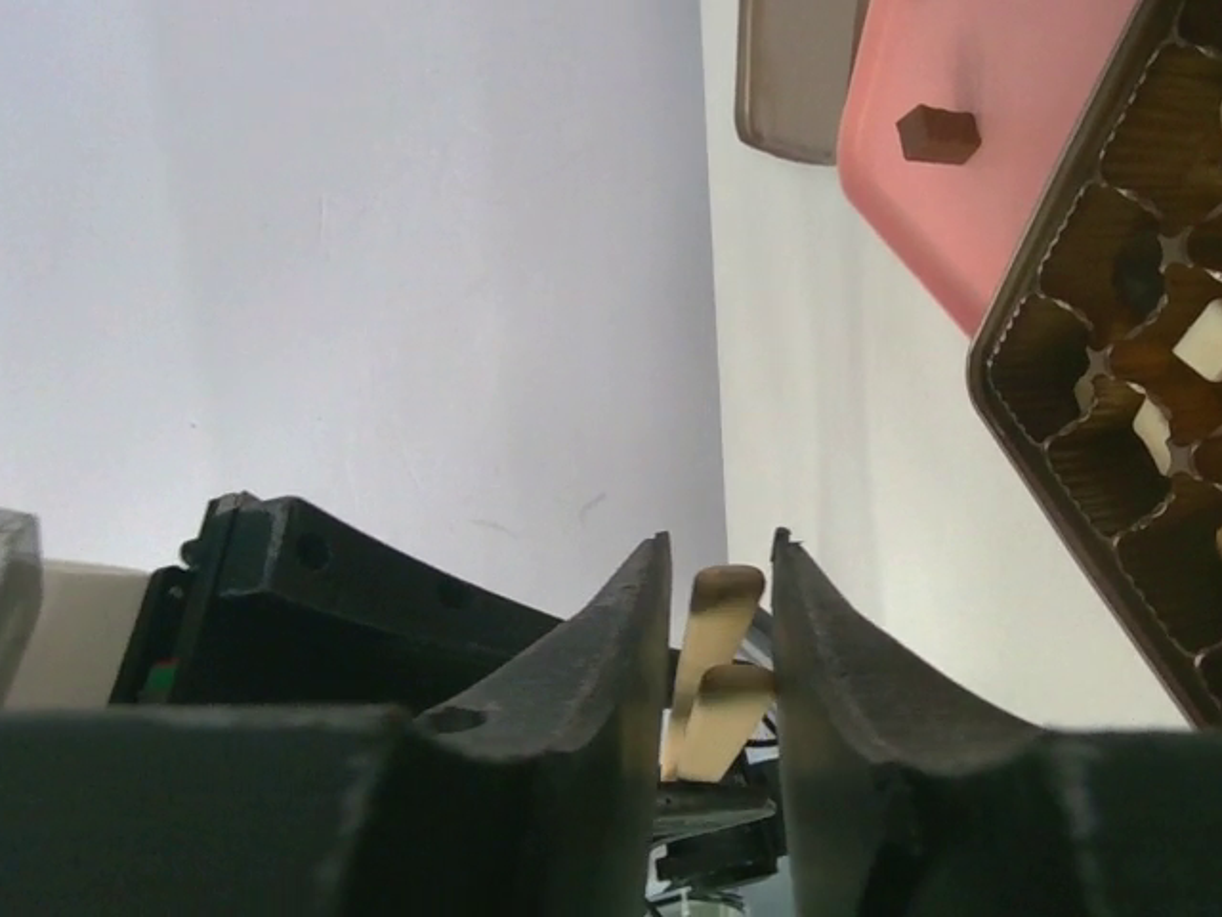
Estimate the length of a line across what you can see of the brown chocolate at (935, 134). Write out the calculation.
True size: about 3.7 cm
Edges: (900, 134), (978, 134)
Size in pixels = 978 - 900 = 78 px
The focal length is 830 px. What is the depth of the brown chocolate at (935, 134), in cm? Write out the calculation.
Distance from the camera = focal length * true size / size in pixels = 830 * 3.7 / 78 = 39.4 cm
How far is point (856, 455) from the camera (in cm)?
53.2
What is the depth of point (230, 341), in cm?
68.7
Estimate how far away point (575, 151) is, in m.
0.762
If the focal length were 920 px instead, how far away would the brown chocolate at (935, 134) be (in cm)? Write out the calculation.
Distance from the camera = focal length * true size / size in pixels = 920 * 3.7 / 78 = 43.6 cm
